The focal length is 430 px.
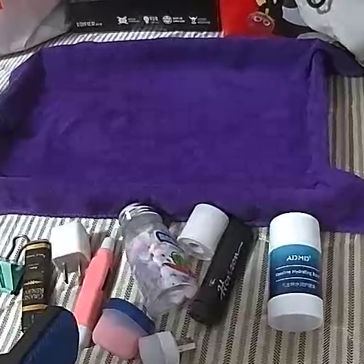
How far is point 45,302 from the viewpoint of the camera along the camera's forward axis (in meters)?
0.302

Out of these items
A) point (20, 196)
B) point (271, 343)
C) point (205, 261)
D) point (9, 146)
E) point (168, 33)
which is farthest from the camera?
point (168, 33)

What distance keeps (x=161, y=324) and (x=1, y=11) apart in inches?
17.34

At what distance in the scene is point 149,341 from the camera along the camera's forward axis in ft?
0.831

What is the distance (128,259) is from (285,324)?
120 mm

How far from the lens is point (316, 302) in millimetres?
244

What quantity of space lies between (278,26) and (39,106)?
290 mm

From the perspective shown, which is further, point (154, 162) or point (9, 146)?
point (9, 146)

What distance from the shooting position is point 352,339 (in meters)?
0.249

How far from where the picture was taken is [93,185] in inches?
12.84

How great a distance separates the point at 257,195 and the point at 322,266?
7.0cm

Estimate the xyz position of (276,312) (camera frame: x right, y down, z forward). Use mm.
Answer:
(56, 80, 245)

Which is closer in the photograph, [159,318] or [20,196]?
[159,318]

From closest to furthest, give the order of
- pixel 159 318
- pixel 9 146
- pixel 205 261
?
pixel 159 318, pixel 205 261, pixel 9 146

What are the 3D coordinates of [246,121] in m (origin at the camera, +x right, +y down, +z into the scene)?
(0.060, -0.057, 0.390)

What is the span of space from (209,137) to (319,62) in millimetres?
131

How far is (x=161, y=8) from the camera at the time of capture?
0.508 m

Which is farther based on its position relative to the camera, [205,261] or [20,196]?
[20,196]

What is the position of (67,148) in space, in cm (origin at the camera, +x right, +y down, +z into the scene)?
(-11.4, -3.3, 40.7)

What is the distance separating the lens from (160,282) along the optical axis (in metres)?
0.268

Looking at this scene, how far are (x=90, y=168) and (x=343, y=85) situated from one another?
26.9 centimetres

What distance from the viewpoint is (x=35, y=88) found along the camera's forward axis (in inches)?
18.28

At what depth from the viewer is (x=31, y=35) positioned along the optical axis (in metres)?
0.544
